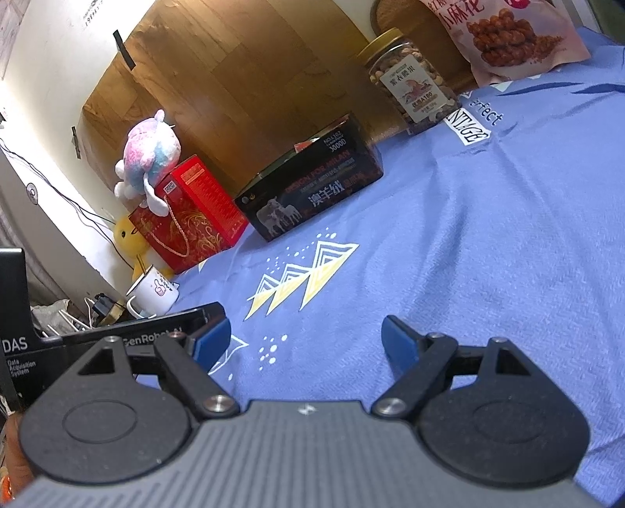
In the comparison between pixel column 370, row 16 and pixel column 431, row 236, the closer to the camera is pixel column 431, row 236.
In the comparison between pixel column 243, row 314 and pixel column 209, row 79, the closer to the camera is pixel column 243, row 314.
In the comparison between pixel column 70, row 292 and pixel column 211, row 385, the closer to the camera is pixel column 211, row 385.
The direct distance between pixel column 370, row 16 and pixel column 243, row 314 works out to 45.9cm.
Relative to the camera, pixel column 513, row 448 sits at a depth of 3.7cm.
